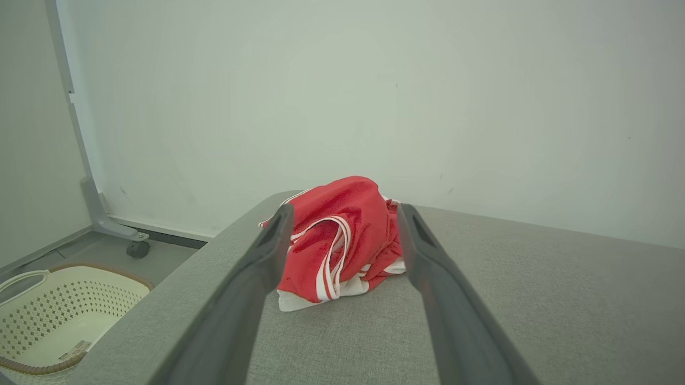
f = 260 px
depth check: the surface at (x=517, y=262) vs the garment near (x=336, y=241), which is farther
The surface at (x=517, y=262).
